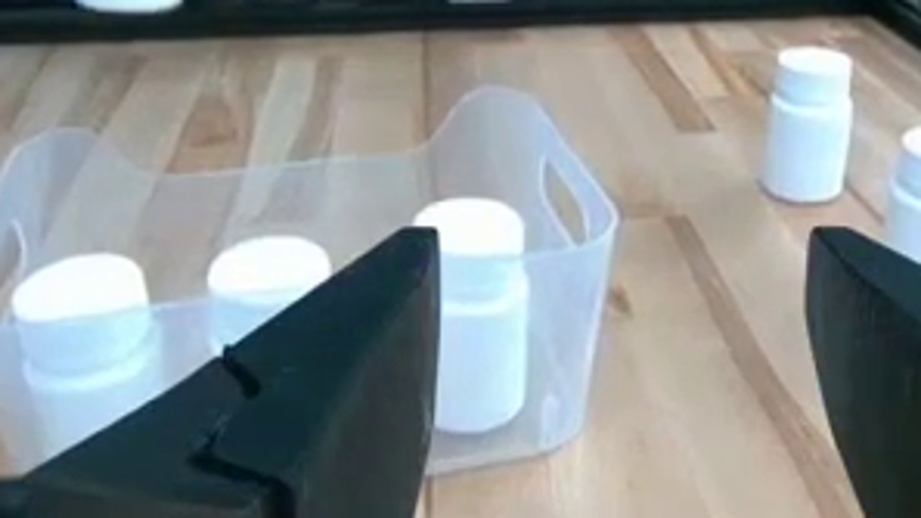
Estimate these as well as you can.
* **the bottle at (807, 156) width:** 1.6 in
* **the basket at (75, 206) distance to camera:** 15.9 in
* **the bottle at (807, 156) length estimate:** 3.1 in
